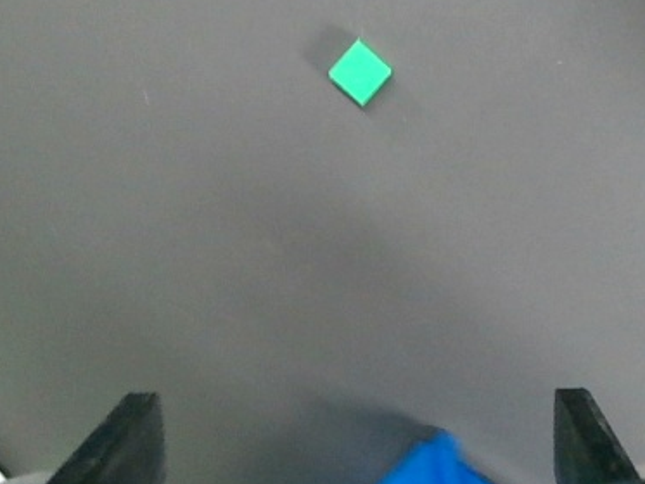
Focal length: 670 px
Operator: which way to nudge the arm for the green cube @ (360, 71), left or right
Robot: Left.
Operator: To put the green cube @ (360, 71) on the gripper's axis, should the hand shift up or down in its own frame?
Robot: Up.
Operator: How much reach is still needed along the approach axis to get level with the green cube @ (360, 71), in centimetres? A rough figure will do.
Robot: About 39 cm.
